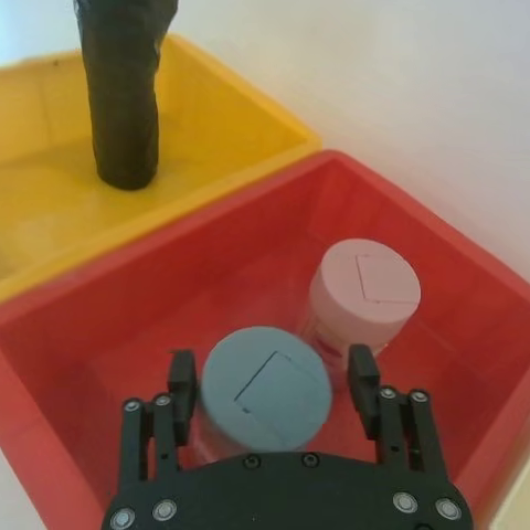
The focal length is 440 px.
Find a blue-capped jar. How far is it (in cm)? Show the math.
Pixel: (263, 391)
Opposite edges: (200, 388), (331, 388)
Apparent span = 331 - 200 = 131 px
Real span ≈ 4.7 cm
Depth = focal length · real span / apparent span = 440 · 4.7 / 131 = 15.8 cm
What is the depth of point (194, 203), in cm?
24.1
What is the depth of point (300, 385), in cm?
15.5
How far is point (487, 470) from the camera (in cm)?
18.5
